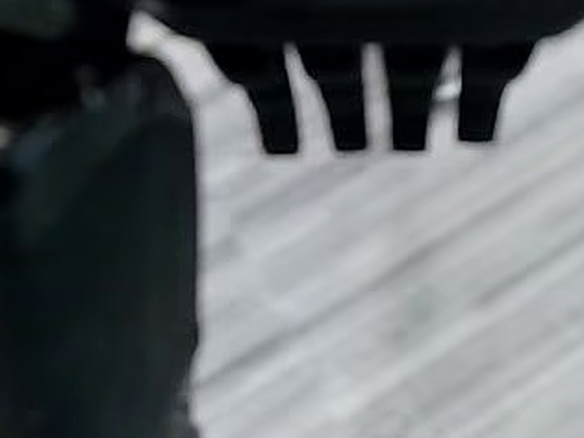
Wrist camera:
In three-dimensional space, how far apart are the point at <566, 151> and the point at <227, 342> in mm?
~422 mm
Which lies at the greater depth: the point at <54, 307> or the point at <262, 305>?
the point at <262, 305>
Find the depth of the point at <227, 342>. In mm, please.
~625 mm
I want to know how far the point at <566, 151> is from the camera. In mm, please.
~577 mm
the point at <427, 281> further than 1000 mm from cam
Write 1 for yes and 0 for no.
0
